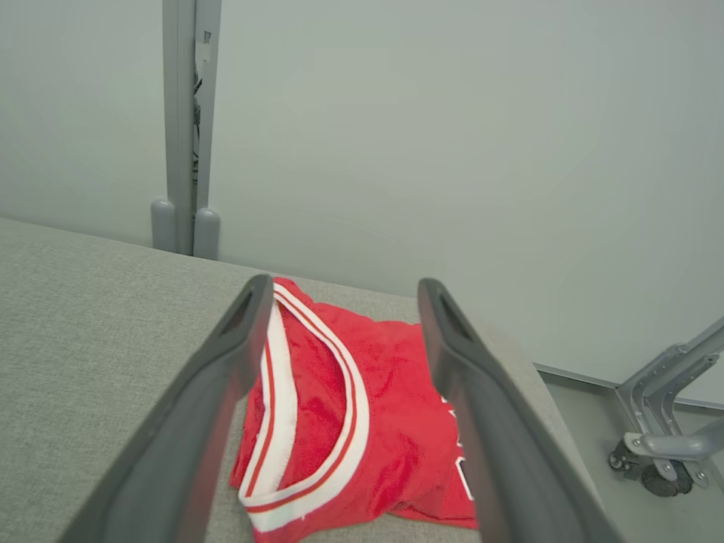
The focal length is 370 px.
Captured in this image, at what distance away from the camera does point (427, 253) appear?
0.66 m

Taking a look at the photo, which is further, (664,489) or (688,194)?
(664,489)

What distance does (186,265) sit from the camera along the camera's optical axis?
0.35m

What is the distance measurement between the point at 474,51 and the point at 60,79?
0.54 meters

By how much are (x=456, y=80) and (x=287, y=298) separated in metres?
0.37

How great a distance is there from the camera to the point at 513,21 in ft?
1.43

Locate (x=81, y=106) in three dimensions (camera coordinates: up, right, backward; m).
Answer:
(0.225, -0.382, -0.473)

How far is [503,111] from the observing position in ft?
1.66

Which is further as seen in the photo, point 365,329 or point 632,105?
point 632,105

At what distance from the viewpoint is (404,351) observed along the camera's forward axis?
29.2 cm

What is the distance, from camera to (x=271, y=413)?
0.748 feet

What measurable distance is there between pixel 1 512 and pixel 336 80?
502mm

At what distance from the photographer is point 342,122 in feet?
1.67

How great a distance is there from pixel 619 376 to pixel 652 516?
318mm

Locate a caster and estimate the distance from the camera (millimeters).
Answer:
[667,461], 687 millimeters

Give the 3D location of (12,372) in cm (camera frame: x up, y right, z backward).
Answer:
(-6.4, -22.1, -21.7)

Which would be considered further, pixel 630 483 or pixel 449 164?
pixel 630 483

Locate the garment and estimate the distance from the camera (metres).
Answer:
[335,423], 0.236 metres

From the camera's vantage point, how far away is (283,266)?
669 millimetres
